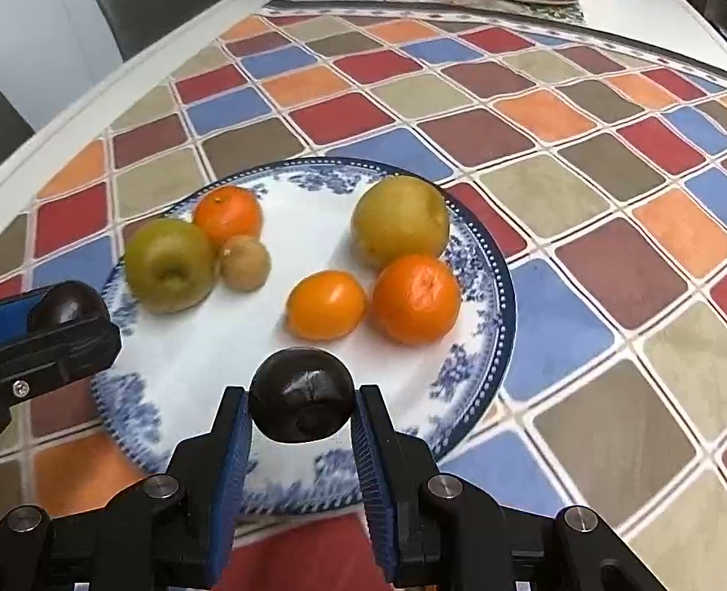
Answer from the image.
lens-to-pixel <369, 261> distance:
0.224 meters
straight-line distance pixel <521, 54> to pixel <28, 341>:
0.482 meters
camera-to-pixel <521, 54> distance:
0.414 meters
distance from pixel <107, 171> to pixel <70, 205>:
0.045 meters
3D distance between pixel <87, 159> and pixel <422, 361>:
0.339 meters
